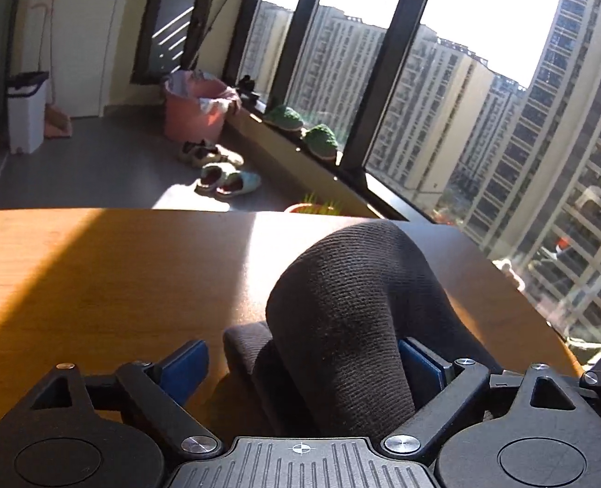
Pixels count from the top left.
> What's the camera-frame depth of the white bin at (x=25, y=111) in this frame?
I'd say 1.171 metres.
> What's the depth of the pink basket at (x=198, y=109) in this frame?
I'd say 1.686 metres.
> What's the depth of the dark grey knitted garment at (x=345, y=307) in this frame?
I'd say 0.140 metres.
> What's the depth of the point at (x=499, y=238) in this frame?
I'd say 1.052 metres.
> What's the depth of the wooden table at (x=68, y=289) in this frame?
I'd say 0.190 metres.
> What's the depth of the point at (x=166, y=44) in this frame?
I'd say 1.945 metres.
